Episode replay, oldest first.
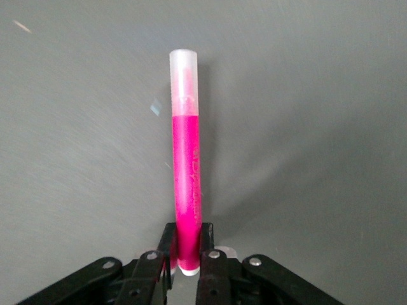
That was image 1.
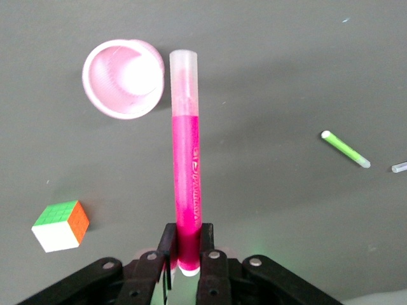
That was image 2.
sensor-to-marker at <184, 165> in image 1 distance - 13.7 cm
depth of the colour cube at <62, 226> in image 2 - 42.1 cm
